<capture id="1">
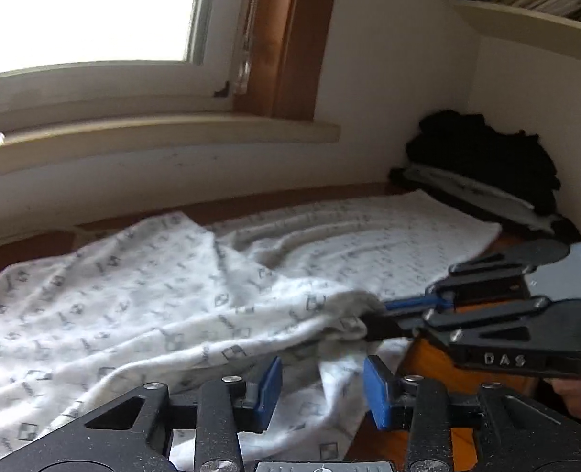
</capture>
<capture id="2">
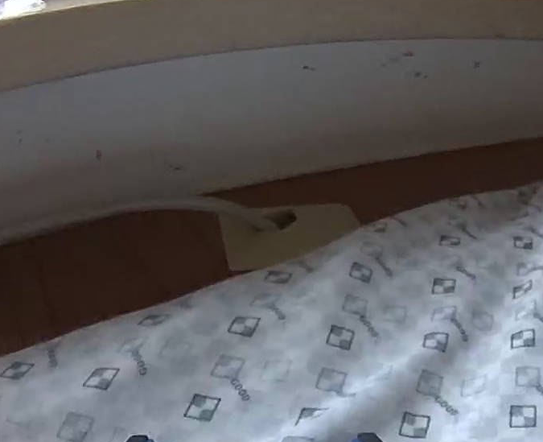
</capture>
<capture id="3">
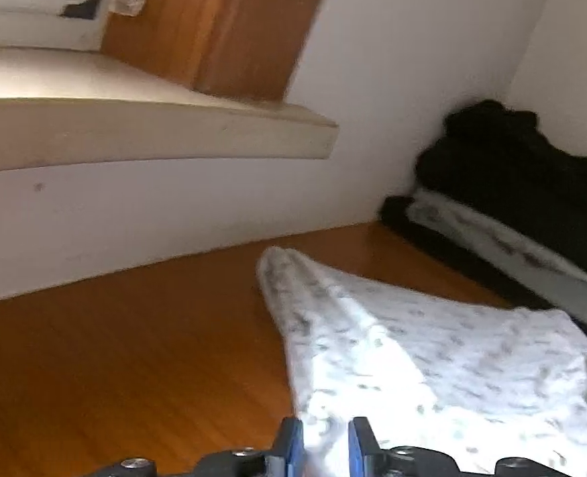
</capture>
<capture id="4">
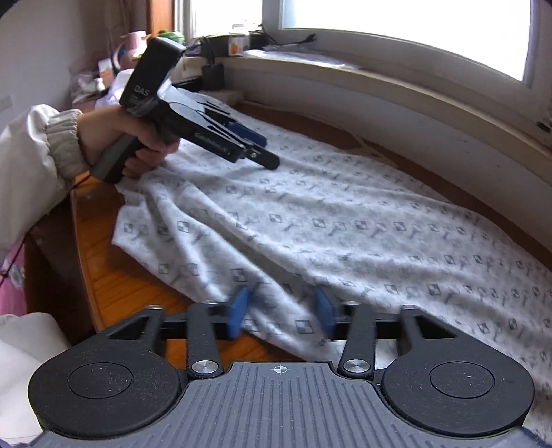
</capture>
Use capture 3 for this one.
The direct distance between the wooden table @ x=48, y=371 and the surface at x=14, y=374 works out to 1.6 cm.
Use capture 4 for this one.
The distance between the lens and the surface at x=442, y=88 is 30.4 cm.
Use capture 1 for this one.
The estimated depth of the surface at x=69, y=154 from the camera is 29.4 cm.
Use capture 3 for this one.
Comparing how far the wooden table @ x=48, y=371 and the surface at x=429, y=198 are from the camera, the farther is the surface at x=429, y=198.
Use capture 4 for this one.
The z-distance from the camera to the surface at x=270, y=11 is 47.2 cm.
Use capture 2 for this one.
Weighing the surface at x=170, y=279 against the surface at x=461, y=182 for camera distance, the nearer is the surface at x=170, y=279.
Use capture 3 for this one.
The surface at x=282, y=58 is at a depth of 29.3 cm.
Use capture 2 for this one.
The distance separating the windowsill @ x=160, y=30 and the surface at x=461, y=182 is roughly 19.9 cm.
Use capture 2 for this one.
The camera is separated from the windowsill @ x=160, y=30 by 22.8 cm.
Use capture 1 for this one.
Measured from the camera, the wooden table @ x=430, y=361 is 22.8 cm away.
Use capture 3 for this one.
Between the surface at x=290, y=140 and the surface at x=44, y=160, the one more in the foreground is the surface at x=44, y=160.
